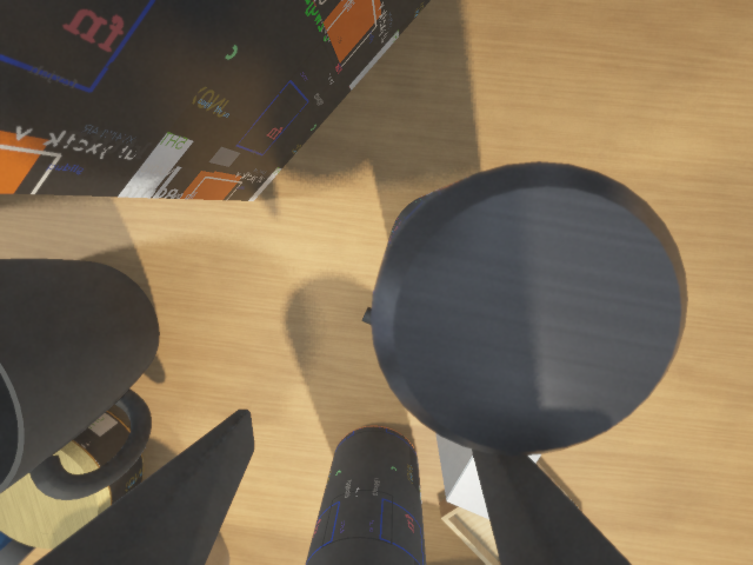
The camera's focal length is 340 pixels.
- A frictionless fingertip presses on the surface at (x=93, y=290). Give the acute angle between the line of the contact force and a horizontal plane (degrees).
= 8
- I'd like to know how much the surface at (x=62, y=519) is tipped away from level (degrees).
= 0
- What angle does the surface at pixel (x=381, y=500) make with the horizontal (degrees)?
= 90
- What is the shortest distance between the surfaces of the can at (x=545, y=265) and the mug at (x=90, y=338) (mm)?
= 136
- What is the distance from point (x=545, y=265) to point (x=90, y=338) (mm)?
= 186
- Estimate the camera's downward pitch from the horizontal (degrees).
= 77
